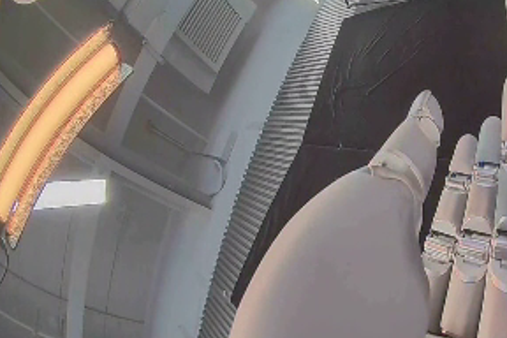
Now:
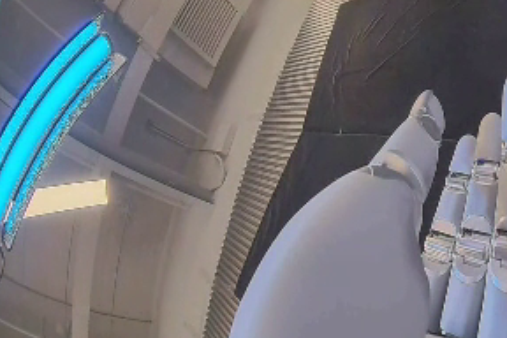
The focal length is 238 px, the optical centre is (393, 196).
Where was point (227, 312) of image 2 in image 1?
[222, 317]
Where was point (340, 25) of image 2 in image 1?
[342, 40]
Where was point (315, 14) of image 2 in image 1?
[318, 27]
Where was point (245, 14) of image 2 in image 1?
[249, 22]
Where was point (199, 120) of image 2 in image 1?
[200, 124]
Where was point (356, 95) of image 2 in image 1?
[356, 111]
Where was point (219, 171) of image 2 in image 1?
[218, 177]
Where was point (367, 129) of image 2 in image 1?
[365, 145]
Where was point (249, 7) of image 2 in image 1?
[252, 15]
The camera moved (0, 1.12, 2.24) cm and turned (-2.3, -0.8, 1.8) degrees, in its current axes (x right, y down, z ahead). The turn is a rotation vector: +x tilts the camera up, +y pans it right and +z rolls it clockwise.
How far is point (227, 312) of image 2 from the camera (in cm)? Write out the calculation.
Match in image 1: (222, 317)
Lens distortion: too large to triangulate
Depth ≈ 116.6 cm
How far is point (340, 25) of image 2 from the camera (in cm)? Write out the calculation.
Match in image 1: (342, 40)
Lens distortion: too large to triangulate
Depth ≈ 122.4 cm
